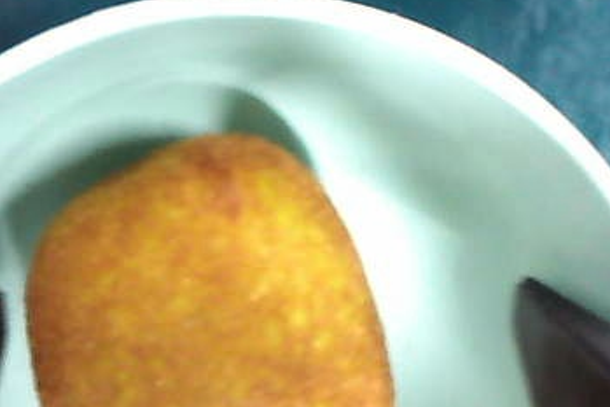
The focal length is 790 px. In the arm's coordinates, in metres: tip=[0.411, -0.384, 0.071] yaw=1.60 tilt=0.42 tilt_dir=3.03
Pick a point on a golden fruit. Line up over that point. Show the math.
Golden fruit: pixel (212, 336)
Going straight down, the gripper lands at: (269, 305)
Offset right in the image ≈ -0.009 m
Offset up in the image ≈ -0.002 m
Image right, in the arm's axes = (cos(yaw), sin(yaw)) = (cos(1.60), sin(1.60)) = (-0.029, 1.000)
Image up, in the arm's axes = (-sin(yaw), cos(yaw)) = (-1.000, -0.029)
Move = offset right · image right + offset up · image up = -0.009 · (-0.029, 1.000) + (-0.002) · (-1.000, -0.029) = (0.002, -0.009) m
Target = tip + move = (0.411, -0.384) + (0.002, -0.009) = (0.413, -0.393) m
Length of the move = √(0.002² + (-0.009)²) = 0.009 m
Lined up already (within 0.02 m)? 0.009 < 0.02, so yes
